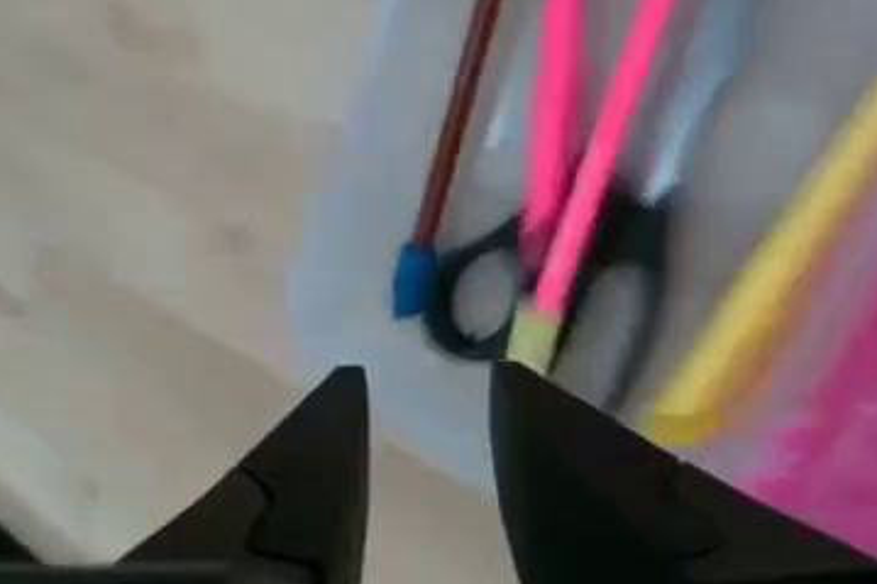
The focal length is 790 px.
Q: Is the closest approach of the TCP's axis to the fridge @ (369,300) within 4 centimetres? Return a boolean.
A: There isn't a fridge in this view.
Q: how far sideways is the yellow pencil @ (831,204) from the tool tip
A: 10.5 centimetres to the right
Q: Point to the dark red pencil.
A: (475,50)
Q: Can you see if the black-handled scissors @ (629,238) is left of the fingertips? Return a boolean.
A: false
